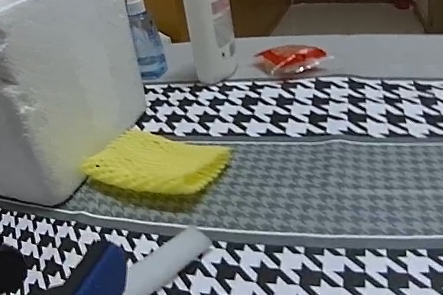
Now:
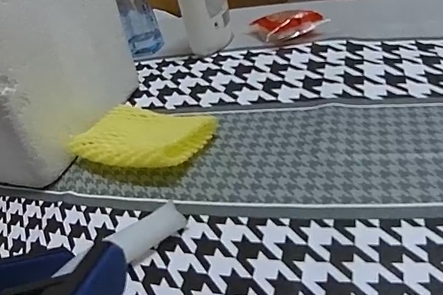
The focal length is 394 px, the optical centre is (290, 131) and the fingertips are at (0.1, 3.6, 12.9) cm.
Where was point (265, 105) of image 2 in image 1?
[273, 138]
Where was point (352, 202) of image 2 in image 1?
[361, 233]
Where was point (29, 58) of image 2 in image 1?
[51, 78]
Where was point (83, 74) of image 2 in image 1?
[101, 98]
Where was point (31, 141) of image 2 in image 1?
[48, 161]
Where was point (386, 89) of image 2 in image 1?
[387, 127]
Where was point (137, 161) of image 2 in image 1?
[155, 187]
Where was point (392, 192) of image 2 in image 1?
[396, 225]
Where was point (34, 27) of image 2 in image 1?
[55, 47]
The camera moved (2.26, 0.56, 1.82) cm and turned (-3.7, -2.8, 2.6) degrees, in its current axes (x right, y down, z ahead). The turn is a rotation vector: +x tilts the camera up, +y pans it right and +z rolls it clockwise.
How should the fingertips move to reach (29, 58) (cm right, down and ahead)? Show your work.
In image 1: (51, 78)
Lens distortion: too large to triangulate
Depth ≈ 23.6 cm
Right of the camera ≈ -18.9 cm
Down from the camera ≈ -5.3 cm
Offset = (right, down, depth) − fingertips = (-18.9, -5.3, 23.6) − (0.1, 3.6, 12.9) = (-19.0, -8.9, 10.7) cm
Between the fingers? no
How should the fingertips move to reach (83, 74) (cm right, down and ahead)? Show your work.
In image 1: (101, 98)
Lens distortion: too large to triangulate
Depth ≈ 29.7 cm
Right of the camera ≈ -17.5 cm
Down from the camera ≈ -4.8 cm
Offset = (right, down, depth) − fingertips = (-17.5, -4.8, 29.7) − (0.1, 3.6, 12.9) = (-17.6, -8.4, 16.8) cm
Between the fingers? no
